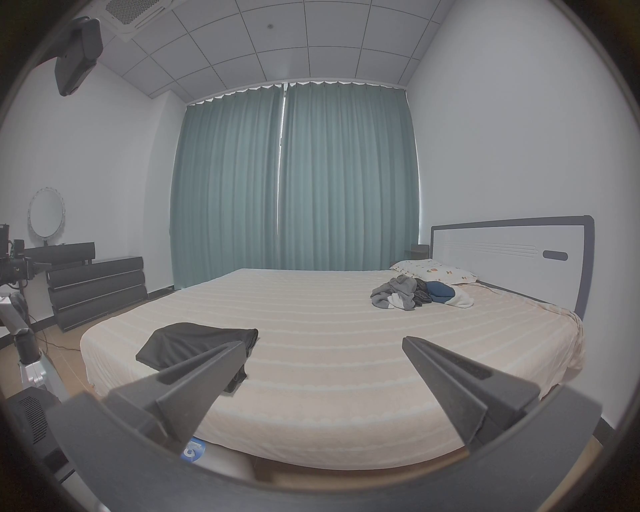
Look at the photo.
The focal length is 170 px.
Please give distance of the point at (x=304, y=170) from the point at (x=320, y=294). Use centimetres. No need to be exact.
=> about 151 cm
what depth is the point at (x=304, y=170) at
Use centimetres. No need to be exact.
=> about 185 cm
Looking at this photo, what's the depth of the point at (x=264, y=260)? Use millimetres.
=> about 1966 mm
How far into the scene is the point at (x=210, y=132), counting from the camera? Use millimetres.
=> about 1821 mm
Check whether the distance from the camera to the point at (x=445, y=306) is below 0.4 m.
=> no
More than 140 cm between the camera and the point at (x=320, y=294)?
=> no
